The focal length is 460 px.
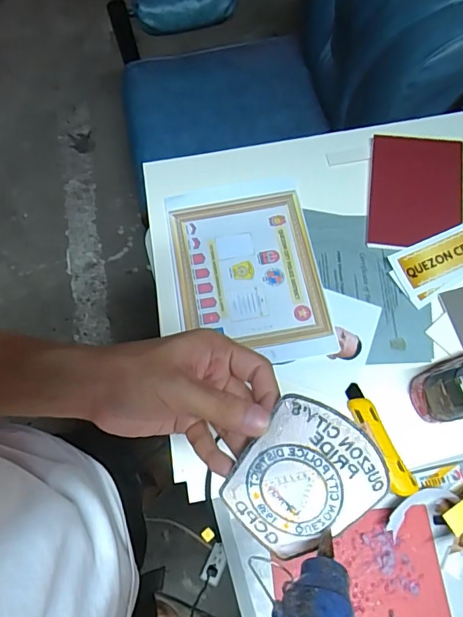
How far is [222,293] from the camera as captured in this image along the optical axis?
679 mm

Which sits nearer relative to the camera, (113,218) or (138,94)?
(138,94)

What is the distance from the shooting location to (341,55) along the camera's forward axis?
42.77 inches

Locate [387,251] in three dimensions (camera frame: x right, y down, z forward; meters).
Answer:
(0.232, -0.085, 0.686)

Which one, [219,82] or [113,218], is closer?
[219,82]

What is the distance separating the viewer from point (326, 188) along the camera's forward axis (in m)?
0.736

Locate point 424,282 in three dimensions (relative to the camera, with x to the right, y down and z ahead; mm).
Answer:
(279, -38, 669)

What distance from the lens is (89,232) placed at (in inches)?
62.68

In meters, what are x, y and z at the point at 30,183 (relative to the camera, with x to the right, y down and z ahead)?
(-0.792, -0.494, 1.822)

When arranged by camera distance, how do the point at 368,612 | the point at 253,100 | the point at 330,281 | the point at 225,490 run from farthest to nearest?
the point at 253,100, the point at 330,281, the point at 368,612, the point at 225,490

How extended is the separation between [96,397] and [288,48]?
4.285ft

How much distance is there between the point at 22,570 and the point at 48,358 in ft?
0.462

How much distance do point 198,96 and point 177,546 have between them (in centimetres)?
117.5

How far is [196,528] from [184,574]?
0.111 m

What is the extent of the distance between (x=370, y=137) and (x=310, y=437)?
0.642 m

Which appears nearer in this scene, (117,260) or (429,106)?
(429,106)

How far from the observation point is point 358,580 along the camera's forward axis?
54.4cm

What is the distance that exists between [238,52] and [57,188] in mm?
836

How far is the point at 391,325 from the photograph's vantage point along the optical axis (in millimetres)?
656

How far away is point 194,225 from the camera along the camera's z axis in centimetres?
72.4

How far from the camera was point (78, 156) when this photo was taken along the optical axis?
174.4 centimetres

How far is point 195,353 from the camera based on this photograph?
305 mm

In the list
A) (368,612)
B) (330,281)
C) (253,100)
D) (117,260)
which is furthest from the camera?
(117,260)
